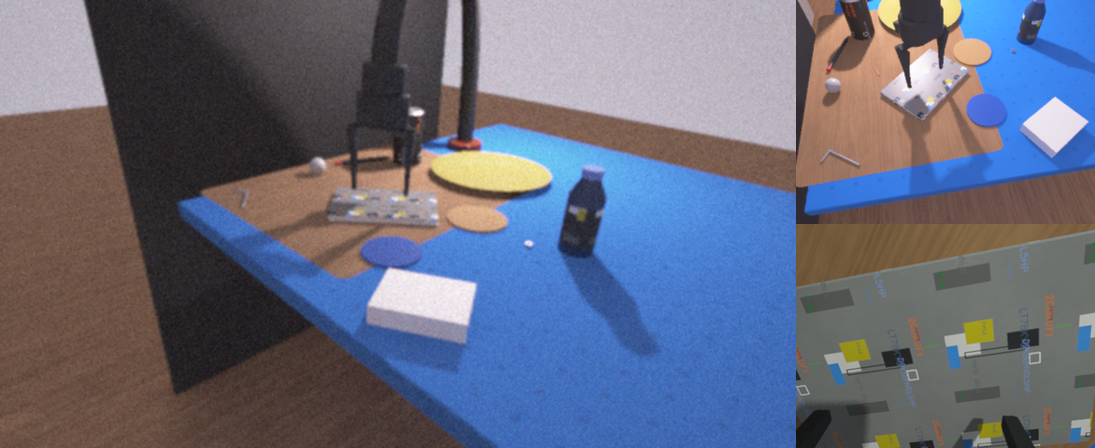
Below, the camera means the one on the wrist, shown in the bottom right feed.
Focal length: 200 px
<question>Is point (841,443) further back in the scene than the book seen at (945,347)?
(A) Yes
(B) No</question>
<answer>(A)</answer>
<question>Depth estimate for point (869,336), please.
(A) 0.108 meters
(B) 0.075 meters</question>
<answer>(A)</answer>
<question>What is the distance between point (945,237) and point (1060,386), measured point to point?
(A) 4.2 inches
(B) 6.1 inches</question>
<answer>(A)</answer>
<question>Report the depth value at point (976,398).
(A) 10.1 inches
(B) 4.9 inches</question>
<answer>(B)</answer>
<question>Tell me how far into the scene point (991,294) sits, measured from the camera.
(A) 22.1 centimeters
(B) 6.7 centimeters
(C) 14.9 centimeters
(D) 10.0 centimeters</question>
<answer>(D)</answer>
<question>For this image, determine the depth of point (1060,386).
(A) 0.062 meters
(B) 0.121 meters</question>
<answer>(B)</answer>
